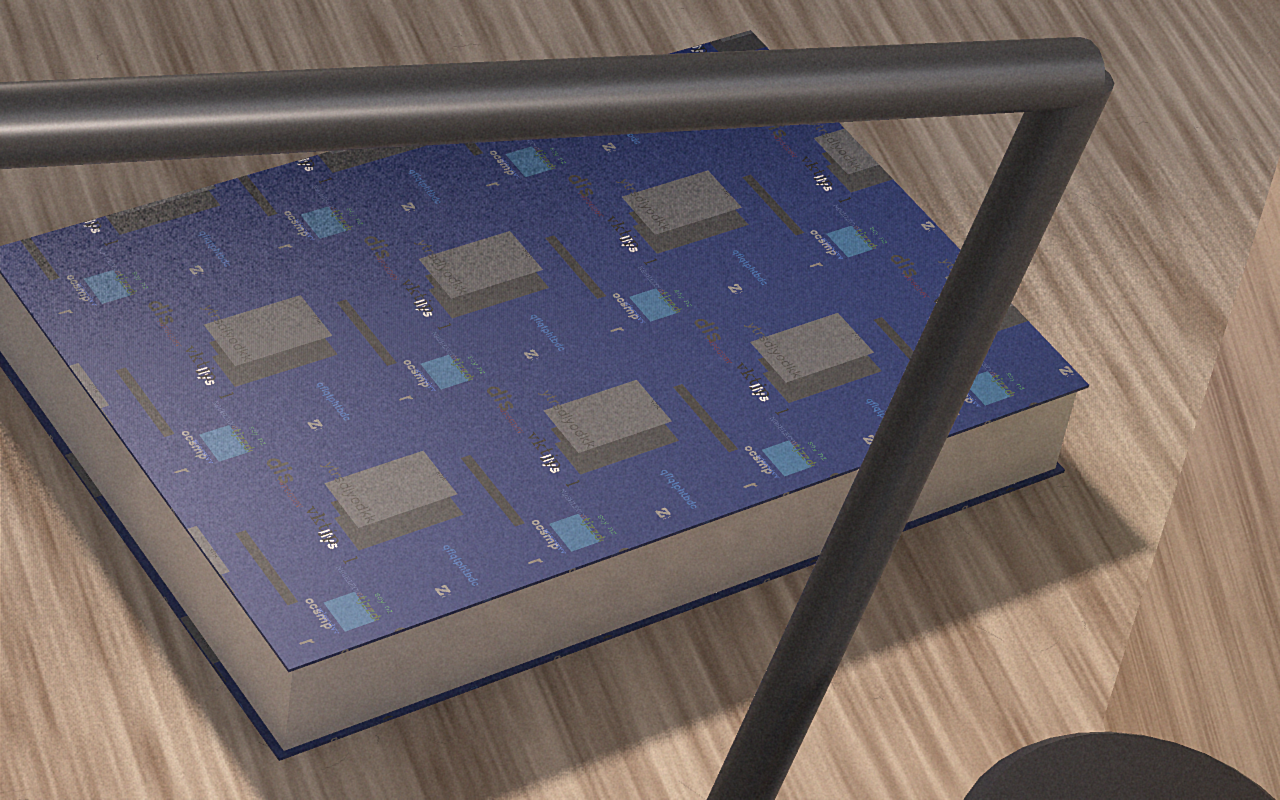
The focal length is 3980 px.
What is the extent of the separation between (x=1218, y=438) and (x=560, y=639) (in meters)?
0.166

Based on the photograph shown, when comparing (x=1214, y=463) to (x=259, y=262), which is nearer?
(x=1214, y=463)

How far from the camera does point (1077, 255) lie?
106.2cm

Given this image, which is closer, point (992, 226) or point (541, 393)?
point (992, 226)

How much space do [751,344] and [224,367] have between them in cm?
12.9

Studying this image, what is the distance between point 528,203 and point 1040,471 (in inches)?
5.70

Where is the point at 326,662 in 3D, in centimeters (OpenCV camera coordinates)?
(-6.9, 5.8, 88.2)

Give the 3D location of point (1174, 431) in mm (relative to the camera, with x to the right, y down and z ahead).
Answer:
(136, 8, 1016)

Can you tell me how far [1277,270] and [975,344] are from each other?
151 mm

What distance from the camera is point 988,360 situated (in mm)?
980

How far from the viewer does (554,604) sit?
91.6 centimetres

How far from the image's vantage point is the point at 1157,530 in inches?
38.90

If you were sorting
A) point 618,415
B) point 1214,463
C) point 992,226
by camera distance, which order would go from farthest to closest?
point 618,415 > point 1214,463 > point 992,226

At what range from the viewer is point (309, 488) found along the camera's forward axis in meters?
0.916

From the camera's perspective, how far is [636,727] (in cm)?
91.6

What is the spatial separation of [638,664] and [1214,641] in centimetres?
14.5

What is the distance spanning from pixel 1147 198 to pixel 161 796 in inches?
13.69

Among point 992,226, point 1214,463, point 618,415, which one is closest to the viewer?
point 992,226

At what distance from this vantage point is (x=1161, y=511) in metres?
0.993

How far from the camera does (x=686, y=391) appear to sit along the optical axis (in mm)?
957

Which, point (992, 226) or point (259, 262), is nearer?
point (992, 226)

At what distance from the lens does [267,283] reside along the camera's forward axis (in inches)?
38.01

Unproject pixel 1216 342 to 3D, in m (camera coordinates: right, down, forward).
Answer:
(0.151, -0.015, 1.044)
